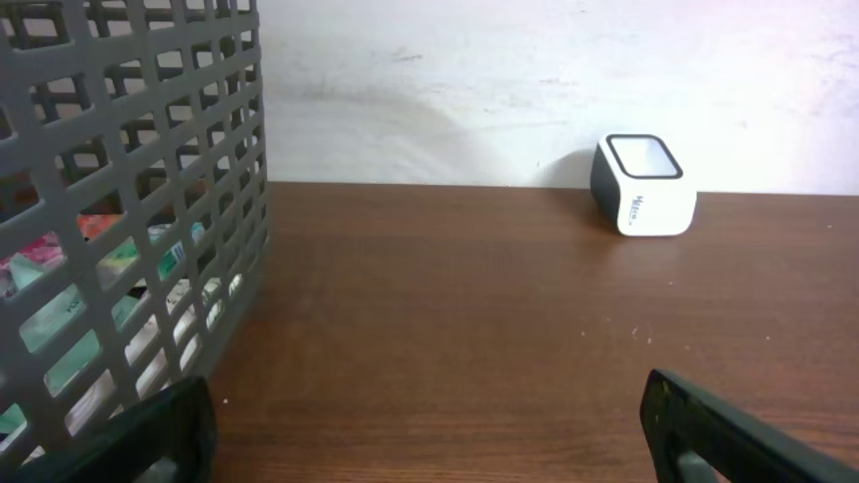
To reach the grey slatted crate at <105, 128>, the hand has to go left.
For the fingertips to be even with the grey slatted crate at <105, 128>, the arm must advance 11 centimetres.
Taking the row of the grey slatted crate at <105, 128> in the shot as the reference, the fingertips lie below it.
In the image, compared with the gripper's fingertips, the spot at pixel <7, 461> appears lower.
